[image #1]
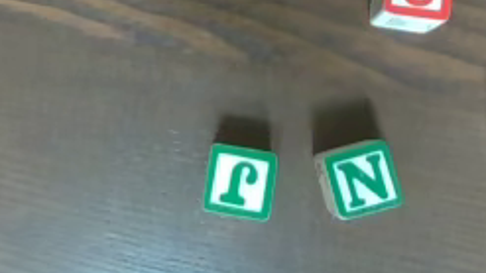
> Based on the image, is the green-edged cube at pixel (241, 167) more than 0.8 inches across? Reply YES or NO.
YES
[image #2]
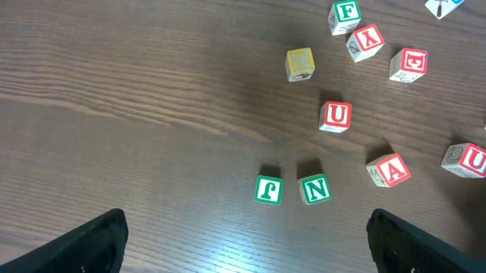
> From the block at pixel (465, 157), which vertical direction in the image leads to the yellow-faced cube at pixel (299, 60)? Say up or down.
up
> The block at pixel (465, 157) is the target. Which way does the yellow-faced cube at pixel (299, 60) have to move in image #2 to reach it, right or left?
right
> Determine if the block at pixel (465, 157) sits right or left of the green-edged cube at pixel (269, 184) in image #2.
right
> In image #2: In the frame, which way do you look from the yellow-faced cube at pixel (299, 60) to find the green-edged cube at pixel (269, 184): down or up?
down
